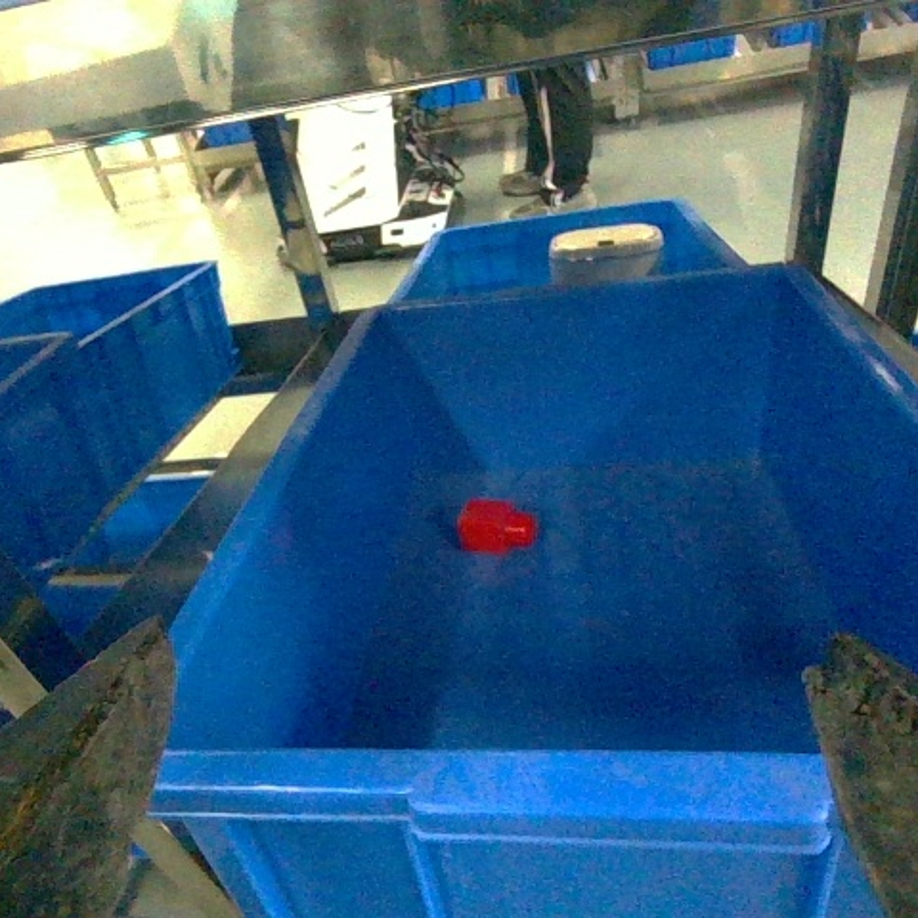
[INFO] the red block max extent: 6.7 centimeters
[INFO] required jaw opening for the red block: 4.6 centimeters
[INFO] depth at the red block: 61.9 centimeters
